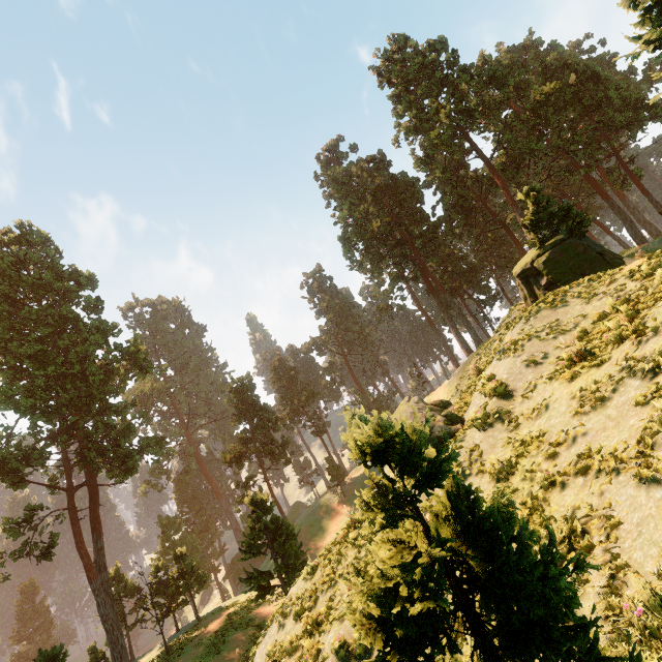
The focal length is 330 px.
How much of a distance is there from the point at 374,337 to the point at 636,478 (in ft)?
220

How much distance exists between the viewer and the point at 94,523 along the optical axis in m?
28.3

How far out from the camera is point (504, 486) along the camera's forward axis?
316 inches

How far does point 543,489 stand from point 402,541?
619 centimetres

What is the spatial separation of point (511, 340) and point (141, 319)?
243 ft

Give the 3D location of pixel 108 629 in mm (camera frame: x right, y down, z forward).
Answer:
(-15626, 20919, 23203)

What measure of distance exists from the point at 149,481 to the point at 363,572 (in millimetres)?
67203

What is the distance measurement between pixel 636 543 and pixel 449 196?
144ft

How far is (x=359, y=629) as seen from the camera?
208cm

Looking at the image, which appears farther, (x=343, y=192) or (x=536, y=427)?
(x=343, y=192)

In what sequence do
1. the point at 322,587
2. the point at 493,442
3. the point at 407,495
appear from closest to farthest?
1. the point at 407,495
2. the point at 493,442
3. the point at 322,587

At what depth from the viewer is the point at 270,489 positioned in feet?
133

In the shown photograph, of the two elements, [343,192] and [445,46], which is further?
[343,192]

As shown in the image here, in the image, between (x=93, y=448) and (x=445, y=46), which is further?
(x=445, y=46)

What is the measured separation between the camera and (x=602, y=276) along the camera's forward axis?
42.0 ft

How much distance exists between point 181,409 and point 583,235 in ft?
231

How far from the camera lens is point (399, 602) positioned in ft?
6.50

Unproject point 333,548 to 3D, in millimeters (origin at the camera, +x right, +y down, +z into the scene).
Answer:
(95, 7991, 12148)

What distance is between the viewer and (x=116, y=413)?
30.5 metres

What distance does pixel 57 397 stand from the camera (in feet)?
87.4

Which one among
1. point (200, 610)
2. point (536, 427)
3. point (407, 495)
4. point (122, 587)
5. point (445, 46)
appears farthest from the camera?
point (200, 610)

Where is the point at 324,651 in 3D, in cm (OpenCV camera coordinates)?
(-16, 778, 805)

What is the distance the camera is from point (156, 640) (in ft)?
236
